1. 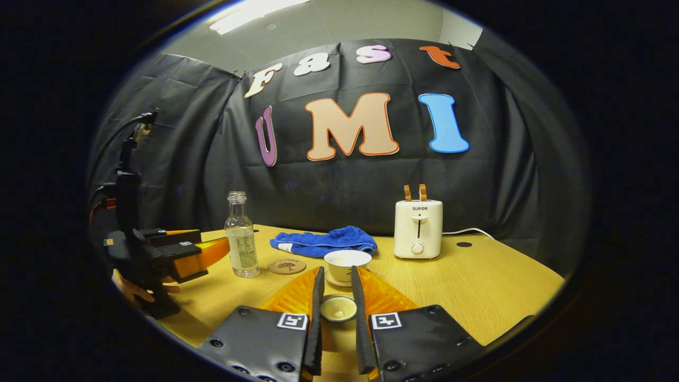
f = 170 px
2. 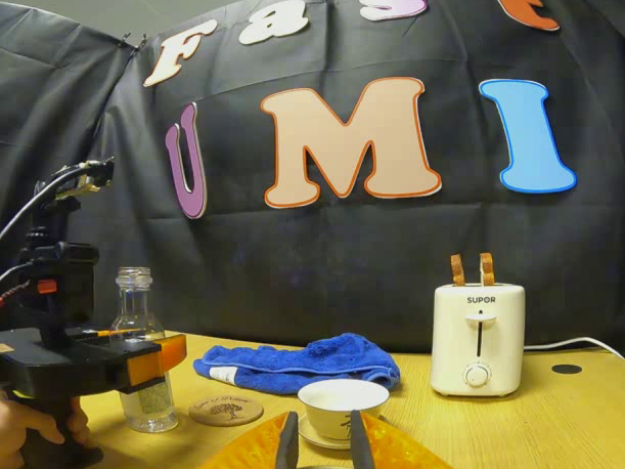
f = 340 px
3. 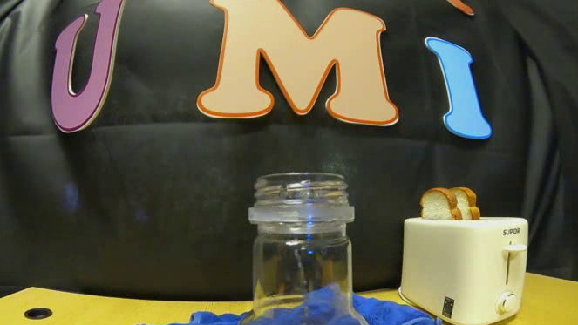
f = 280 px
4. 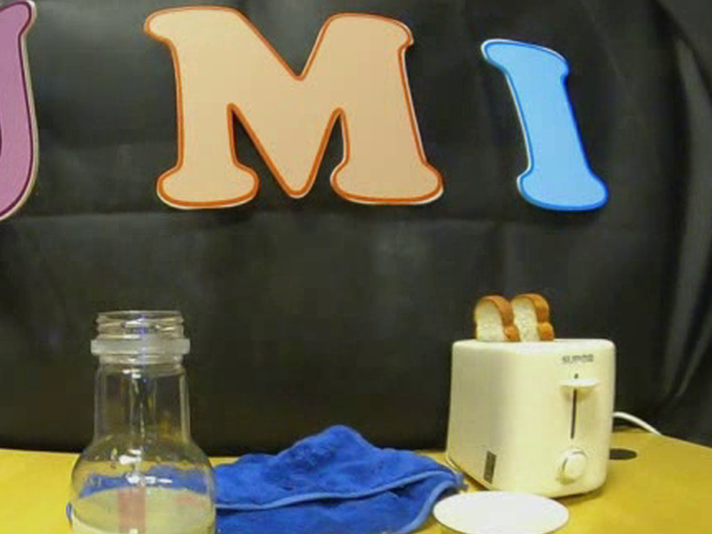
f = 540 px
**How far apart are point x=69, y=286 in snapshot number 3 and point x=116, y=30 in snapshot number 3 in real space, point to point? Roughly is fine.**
56 cm

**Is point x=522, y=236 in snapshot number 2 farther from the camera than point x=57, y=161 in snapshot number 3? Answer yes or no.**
Yes

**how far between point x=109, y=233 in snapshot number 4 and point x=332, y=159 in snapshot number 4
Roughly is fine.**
28 cm

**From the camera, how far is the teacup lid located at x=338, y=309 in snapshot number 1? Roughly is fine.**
10 cm

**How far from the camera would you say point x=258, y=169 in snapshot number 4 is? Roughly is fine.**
60 cm

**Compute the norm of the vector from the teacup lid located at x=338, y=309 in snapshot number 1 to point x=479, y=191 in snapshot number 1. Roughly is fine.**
66 cm

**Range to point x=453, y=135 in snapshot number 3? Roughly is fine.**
48 cm

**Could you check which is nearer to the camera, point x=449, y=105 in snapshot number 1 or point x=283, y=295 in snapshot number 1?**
Point x=283, y=295 in snapshot number 1

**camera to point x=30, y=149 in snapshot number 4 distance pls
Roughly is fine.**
54 cm

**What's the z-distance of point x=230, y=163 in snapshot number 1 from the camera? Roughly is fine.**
86 cm

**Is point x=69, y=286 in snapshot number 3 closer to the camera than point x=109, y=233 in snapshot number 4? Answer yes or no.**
Yes

